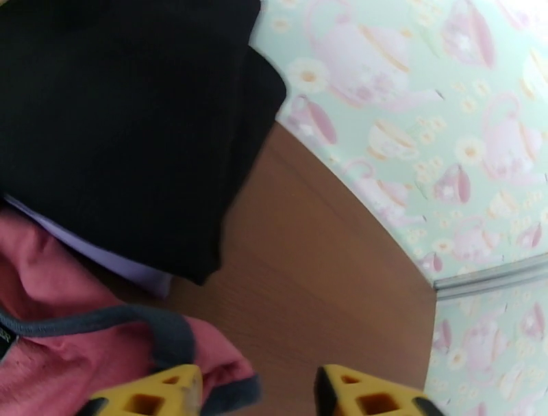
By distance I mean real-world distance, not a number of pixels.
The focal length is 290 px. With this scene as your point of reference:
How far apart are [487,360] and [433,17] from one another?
0.493m

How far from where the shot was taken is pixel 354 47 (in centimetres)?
20.5

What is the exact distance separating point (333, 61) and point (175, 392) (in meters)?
0.267

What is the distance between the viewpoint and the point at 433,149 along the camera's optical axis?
26.6 centimetres

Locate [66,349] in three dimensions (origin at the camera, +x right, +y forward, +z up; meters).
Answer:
(-0.085, 0.092, -0.052)

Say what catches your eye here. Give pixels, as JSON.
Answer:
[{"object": "purple cloth", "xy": [109, 257]}]

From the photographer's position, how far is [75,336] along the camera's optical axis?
3.68 inches

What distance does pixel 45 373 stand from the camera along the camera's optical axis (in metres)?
0.085

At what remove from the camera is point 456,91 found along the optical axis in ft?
0.655

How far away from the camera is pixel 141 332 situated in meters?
0.103

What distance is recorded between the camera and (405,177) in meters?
0.314

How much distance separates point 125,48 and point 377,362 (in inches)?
13.47

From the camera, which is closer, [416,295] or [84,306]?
[84,306]

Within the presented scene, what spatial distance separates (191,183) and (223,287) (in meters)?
0.077

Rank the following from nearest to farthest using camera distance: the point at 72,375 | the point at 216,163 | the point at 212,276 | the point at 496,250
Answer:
1. the point at 72,375
2. the point at 216,163
3. the point at 212,276
4. the point at 496,250

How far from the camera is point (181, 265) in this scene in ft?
0.404

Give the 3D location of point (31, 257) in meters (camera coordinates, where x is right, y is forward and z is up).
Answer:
(-0.105, 0.095, -0.013)

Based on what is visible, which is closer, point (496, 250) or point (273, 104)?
point (273, 104)
